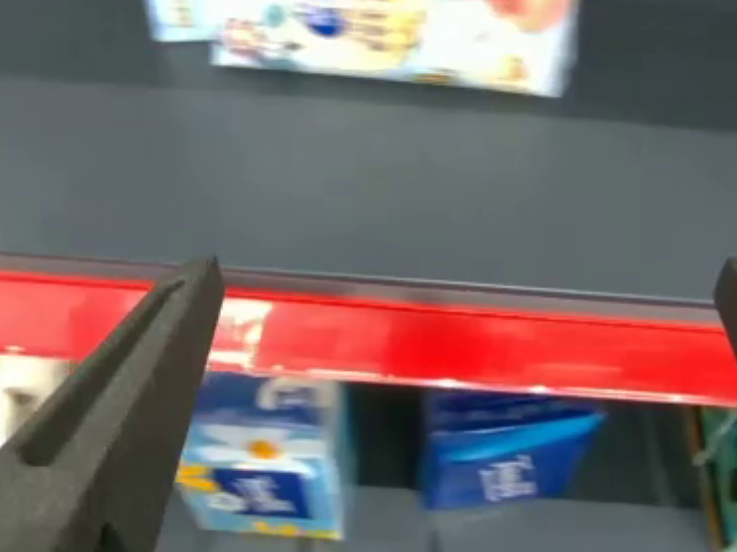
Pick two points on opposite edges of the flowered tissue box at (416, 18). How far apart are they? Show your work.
Physical span: about 19.6 cm
Opposite edges: (219, 18), (575, 18)
Span in the image = 575 - 219 = 356 px
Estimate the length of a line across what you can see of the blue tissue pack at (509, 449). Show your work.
Physical span: about 14.8 cm
Opposite edges: (426, 449), (587, 449)
Span in the image = 587 - 426 = 161 px
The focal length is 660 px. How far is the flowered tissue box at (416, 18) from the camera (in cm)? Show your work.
Distance from the camera = focal length * physical span / span in the image = 660 * 19.6 / 356 = 36.3 cm
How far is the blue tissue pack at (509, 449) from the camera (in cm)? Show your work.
Distance from the camera = focal length * physical span / span in the image = 660 * 14.8 / 161 = 60.7 cm
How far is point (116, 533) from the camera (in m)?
0.082
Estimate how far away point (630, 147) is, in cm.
36.4
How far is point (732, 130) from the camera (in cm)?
38.0
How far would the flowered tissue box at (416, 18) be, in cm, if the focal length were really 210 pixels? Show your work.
Distance from the camera = focal length * physical span / span in the image = 210 * 19.6 / 356 = 11.6 cm
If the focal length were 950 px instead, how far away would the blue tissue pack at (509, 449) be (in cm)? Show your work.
Distance from the camera = focal length * physical span / span in the image = 950 * 14.8 / 161 = 87.3 cm
